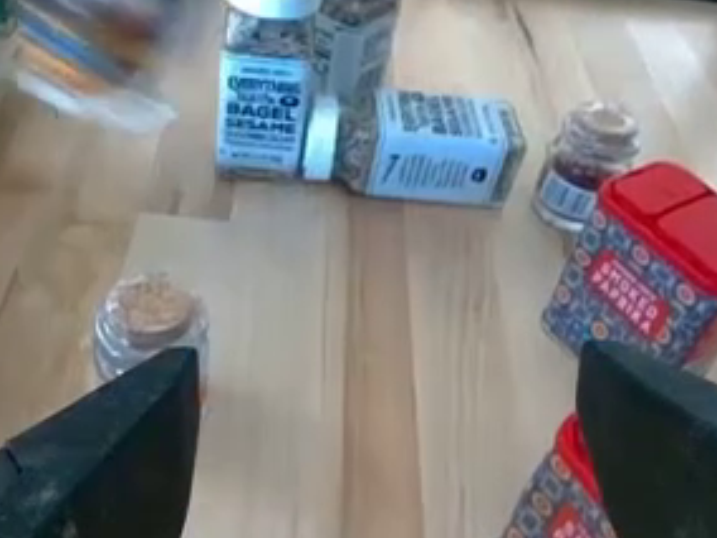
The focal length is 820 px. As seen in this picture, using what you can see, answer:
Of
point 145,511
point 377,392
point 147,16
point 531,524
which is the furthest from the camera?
point 377,392

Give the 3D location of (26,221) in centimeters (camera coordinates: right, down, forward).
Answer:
(-15.6, -2.3, 37.4)

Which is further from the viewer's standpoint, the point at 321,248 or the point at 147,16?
the point at 321,248

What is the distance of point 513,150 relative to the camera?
409mm

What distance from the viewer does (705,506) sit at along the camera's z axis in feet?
0.263

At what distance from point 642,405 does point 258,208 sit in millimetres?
330

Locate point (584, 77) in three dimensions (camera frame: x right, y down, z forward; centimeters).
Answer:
(15.0, -12.9, 55.2)

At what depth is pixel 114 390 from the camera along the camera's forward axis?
0.088 metres

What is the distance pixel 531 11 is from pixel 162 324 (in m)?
0.446

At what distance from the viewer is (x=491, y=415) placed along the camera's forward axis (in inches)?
13.43

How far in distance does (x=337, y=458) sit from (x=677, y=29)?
47.4cm

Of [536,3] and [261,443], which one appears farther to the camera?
[536,3]

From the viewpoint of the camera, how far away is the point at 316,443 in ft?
1.043

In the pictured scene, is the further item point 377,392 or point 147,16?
point 377,392

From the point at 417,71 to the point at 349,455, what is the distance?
291mm

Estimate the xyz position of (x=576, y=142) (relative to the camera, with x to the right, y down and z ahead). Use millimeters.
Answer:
(107, -62, 408)

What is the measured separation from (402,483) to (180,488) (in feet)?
0.743

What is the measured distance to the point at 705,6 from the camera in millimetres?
666

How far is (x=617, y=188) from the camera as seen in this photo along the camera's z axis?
1.072 ft

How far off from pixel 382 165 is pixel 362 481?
0.164 meters

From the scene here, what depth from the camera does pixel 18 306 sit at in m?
0.338

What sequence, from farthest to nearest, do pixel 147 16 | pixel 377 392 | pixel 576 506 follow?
pixel 377 392, pixel 576 506, pixel 147 16

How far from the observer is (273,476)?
305 millimetres
